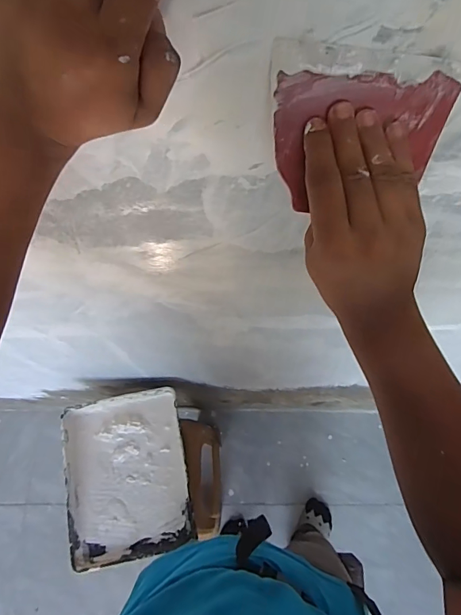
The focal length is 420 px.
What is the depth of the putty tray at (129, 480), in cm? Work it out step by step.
Opposite edges: (109, 397), (132, 561)
True size ≈ 39.3 cm
Apparent size = √((132 - 109)² + (561 - 397)²) = 166 px
Depth = focal length × true size / apparent size = 420 × 39.3 / 166 = 99.4 cm
